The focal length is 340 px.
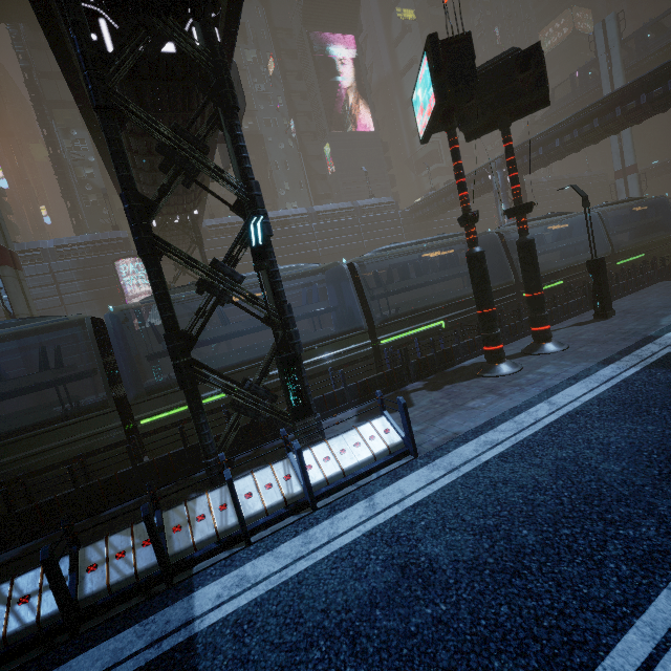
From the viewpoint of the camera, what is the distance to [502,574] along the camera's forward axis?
12.9 ft

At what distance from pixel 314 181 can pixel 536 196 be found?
3531cm

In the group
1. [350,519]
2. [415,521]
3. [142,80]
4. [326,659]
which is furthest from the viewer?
[142,80]

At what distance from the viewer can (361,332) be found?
12.5m

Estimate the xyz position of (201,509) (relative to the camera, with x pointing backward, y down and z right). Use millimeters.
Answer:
(-5812, 3006, -2316)

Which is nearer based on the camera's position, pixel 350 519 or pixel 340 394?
pixel 350 519

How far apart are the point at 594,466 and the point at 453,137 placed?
30.3 feet

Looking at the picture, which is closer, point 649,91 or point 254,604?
point 254,604

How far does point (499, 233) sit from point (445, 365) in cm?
822

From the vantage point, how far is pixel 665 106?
2133 cm

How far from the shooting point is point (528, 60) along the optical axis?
993 centimetres

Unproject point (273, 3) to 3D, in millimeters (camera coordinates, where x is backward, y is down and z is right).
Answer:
(-49688, -49144, -9239)

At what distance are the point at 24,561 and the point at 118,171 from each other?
8.07 m

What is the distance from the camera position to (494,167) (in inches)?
1237

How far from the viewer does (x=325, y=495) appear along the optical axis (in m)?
6.20

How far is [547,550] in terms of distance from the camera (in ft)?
13.4

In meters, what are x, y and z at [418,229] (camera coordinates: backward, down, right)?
(-43.47, -13.79, 10.80)

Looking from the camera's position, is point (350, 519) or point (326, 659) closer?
point (326, 659)

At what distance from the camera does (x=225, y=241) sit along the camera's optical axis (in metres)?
33.6

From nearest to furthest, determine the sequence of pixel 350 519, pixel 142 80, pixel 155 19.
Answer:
pixel 350 519 < pixel 155 19 < pixel 142 80

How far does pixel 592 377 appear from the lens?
8.56 metres

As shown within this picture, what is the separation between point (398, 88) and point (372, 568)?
293ft

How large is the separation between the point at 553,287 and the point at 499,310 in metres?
4.61
